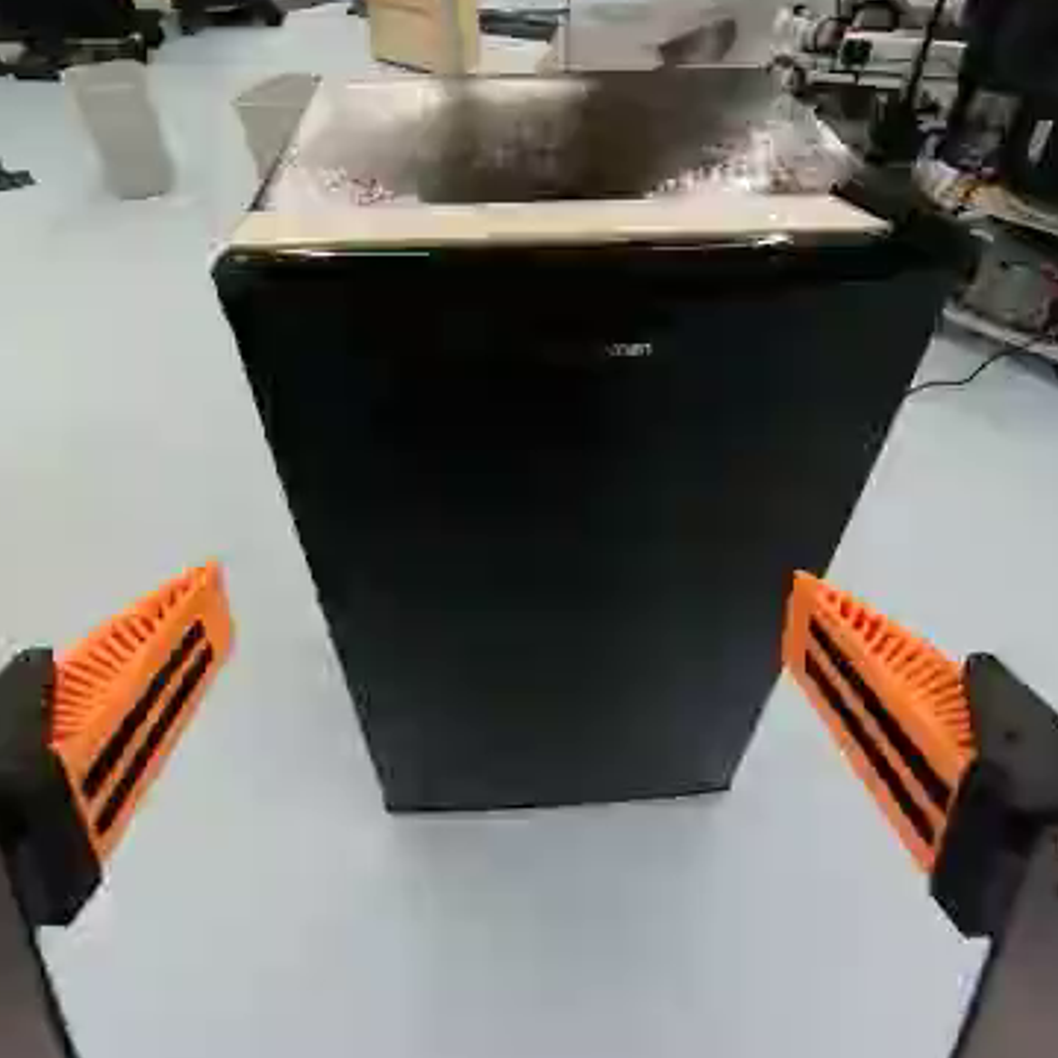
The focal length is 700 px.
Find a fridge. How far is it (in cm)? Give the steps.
Position in the image: (559, 518)
Endpoints: (267, 448), (890, 431)
Span in pixels = sqrt((890 - 267)**2 + (448 - 431)**2) = 623 px
Physical span ~ 46.7 cm
Distance = focal length * physical span / span in pixels = 700 * 46.7 / 623 = 52.5 cm
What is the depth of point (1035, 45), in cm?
234.3
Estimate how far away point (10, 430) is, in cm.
156.6
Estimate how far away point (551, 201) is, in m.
0.496
